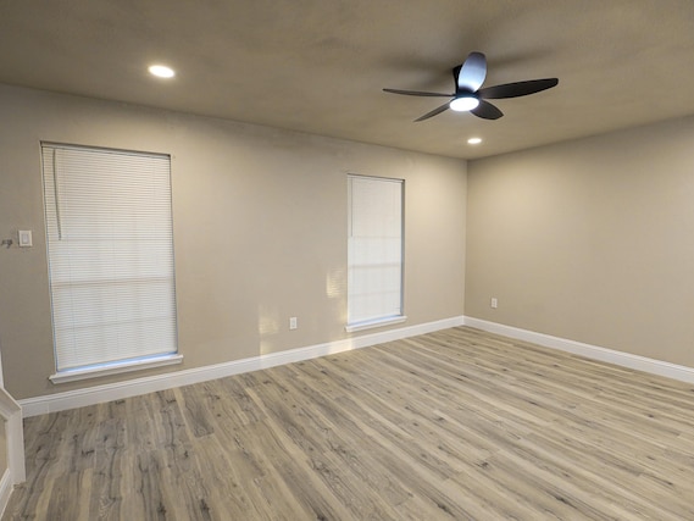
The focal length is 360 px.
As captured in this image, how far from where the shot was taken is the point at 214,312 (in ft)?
11.8

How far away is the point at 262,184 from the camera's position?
378cm

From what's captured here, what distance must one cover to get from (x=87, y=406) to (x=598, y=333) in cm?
512

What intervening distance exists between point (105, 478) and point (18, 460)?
0.47m

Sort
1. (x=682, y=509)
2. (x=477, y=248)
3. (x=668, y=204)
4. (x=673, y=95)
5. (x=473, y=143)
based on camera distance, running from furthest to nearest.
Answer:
(x=477, y=248) → (x=473, y=143) → (x=668, y=204) → (x=673, y=95) → (x=682, y=509)

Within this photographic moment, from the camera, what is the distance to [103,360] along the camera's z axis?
3.21 metres

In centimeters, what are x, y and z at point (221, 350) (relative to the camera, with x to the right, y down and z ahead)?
(-125, 90, 366)

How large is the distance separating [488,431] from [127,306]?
3.19 meters

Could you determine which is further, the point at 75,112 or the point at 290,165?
the point at 290,165

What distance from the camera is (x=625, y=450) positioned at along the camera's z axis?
2300mm

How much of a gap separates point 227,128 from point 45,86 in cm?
134

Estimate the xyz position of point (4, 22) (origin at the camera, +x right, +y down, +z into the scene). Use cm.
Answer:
(-178, -124, 195)

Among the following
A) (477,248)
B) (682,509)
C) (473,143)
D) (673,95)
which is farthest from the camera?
(477,248)

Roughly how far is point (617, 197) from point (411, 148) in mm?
2387

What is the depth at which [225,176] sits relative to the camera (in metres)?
3.59

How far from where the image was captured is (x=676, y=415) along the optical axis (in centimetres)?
273

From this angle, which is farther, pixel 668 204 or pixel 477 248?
pixel 477 248

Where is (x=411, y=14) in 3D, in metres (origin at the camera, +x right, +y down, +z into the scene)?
(0.33, -1.25, 1.81)

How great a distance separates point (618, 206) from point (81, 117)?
16.9ft

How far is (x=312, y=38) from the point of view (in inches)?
81.1

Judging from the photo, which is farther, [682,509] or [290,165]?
[290,165]

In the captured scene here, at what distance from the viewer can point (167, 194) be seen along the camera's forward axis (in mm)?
3381

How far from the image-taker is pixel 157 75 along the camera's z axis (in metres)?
2.57
